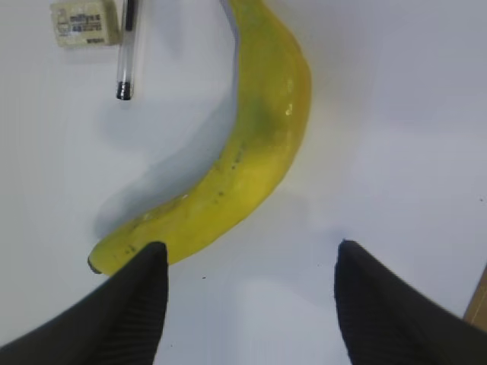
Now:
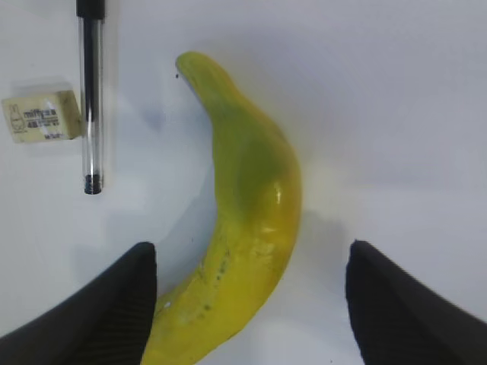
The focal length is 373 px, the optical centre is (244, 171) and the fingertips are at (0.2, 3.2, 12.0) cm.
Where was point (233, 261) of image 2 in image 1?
[248, 152]
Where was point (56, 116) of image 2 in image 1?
[99, 22]
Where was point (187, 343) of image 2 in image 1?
[201, 226]
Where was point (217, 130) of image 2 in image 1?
[244, 41]
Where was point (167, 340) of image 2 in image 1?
[183, 225]
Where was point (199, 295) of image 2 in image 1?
[215, 183]
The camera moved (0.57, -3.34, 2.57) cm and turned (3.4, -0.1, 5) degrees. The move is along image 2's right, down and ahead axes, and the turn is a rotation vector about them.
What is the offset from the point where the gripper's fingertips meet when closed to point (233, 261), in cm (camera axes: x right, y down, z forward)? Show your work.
Same point in image 1: (248, 152)
Lens distortion: small
With the camera's turn undone = (248, 152) rotated by (-3.4, 0.1, -5) degrees = (248, 174)
Parallax in y = 174 - 261 = -87 px
Pixels from centre = 174 - 171 = 3 px
Depth = (focal length * move down - pixels from centre * move ahead) / parallax = (373 * (-3.34) - 3 * 2.57) / (-87) = (-1245.82 - 7.71) / (-87) = -1253.53 / (-87) = 14.4 cm
Right of the camera = (x - centre x) * depth / focal length = (233 - 244) * 14.4 / 373 = -0.4 cm
Down from the camera = (y - centre y) * depth / focal length = (261 - 171) * 14.4 / 373 = 3.5 cm
Offset = (right, down, depth) - fingertips = (-0.4, 3.5, 14.4) - (0.2, 3.2, 12.0) = (-0.6, 0.3, 2.4) cm
Is that point where the fingertips would close? no
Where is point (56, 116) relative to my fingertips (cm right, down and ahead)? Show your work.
Same point in image 1: (99, 22)
Lens distortion: small
With the camera's turn undone = (99, 22) rotated by (-3.4, 0.1, -5) degrees = (91, 60)
Parallax in y = 60 - 116 = -56 px
Pixels from centre = 60 - 171 = -111 px
Depth = (focal length * move down - pixels from centre * move ahead) / parallax = (373 * (-3.34) - (-111) * 2.57) / (-56) = (-1245.82 - (-285.27)) / (-56) = -960.55 / (-56) = 17.2 cm
Right of the camera = (x - centre x) * depth / focal length = (56 - 244) * 17.2 / 373 = -8.7 cm
Down from the camera = (y - centre y) * depth / focal length = (116 - 171) * 17.2 / 373 = -2.5 cm
Offset = (right, down, depth) - fingertips = (-8.7, -2.5, 17.2) - (0.2, 3.2, 12.0) = (-8.9, -5.7, 5.2) cm
Is that point where the fingertips would close? no
